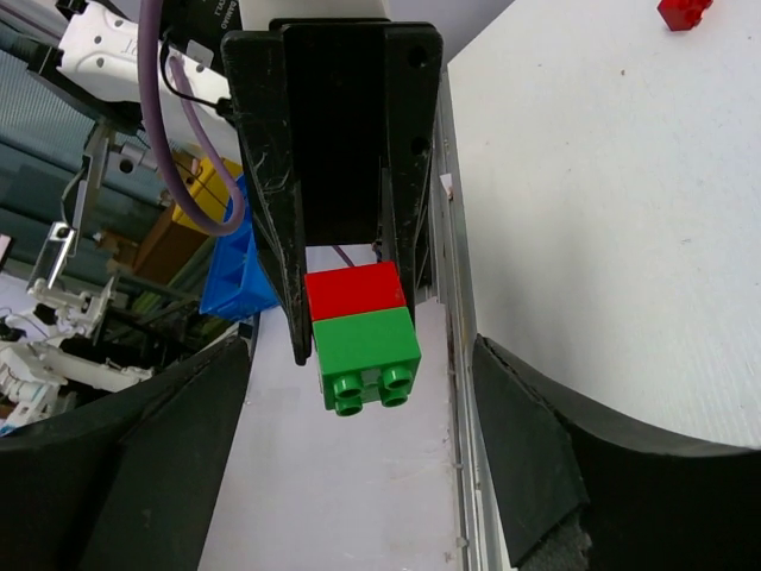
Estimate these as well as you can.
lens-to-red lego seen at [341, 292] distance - 6.1 in
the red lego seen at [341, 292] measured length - 1.2 in
